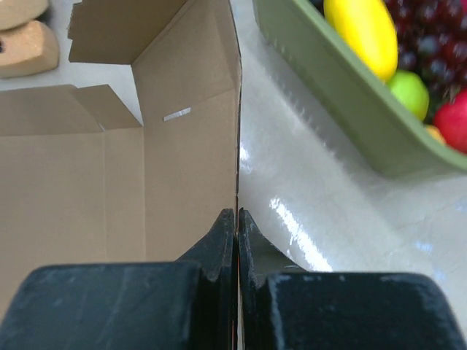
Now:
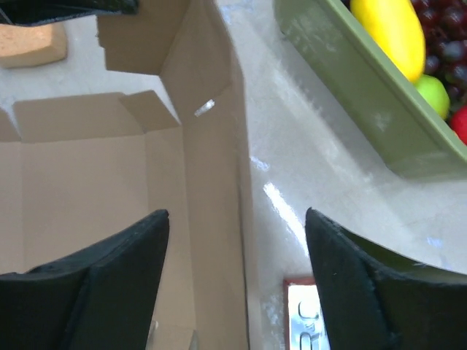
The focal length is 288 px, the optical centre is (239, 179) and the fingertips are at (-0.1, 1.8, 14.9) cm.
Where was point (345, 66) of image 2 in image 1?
[318, 64]
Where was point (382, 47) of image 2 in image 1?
[353, 46]
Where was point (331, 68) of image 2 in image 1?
[307, 66]
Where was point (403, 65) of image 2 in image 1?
[374, 62]
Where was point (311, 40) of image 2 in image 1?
[286, 39]
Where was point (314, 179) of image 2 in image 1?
[297, 181]
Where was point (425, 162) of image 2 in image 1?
[407, 162]
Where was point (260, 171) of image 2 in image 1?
[242, 174]
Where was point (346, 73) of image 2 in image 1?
[321, 71]
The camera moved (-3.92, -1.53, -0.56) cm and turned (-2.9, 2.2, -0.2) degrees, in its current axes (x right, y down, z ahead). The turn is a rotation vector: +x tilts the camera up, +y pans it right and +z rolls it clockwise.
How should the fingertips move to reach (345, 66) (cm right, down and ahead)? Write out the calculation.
Same point in image 1: (318, 64)
Lens distortion: small
Corrected for the turn = (318, 64) rotated by (2.9, -2.2, 0.2) degrees = (308, 48)
Disparity in x = 308 - 345 = -37 px
Pixels from centre = 308 - 239 = 69 px
Depth = (focal length * move right - pixels from centre * move ahead) / disparity = (288 * (-3.92) - 69 * (-0.56)) / (-37) = (-1128.96 - (-38.64)) / (-37) = -1090.32 / (-37) = 29.5 cm
Right of the camera: about 11.0 cm
Down from the camera: about -11.7 cm
From the fingertips = (right, down, depth) - fingertips = (11.0, -11.7, 29.5) - (-0.1, 1.8, 14.9) = (11.1, -13.5, 14.6) cm
Would closing now pinch that exact spot? no
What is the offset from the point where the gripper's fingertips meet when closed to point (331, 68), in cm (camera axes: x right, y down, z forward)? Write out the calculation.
Same point in image 1: (307, 66)
Lens distortion: small
Corrected for the turn = (307, 66) rotated by (2.9, -2.2, 0.2) degrees = (297, 50)
Disparity in x = 297 - 331 = -34 px
Pixels from centre = 297 - 239 = 58 px
Depth = (focal length * move right - pixels from centre * move ahead) / disparity = (288 * (-3.92) - 58 * (-0.56)) / (-34) = (-1128.96 - (-32.48)) / (-34) = -1096.48 / (-34) = 32.2 cm
Right of the camera: about 10.4 cm
Down from the camera: about -12.5 cm
From the fingertips = (right, down, depth) - fingertips = (10.4, -12.5, 32.2) - (-0.1, 1.8, 14.9) = (10.5, -14.3, 17.3) cm
Would closing now pinch that exact spot? no
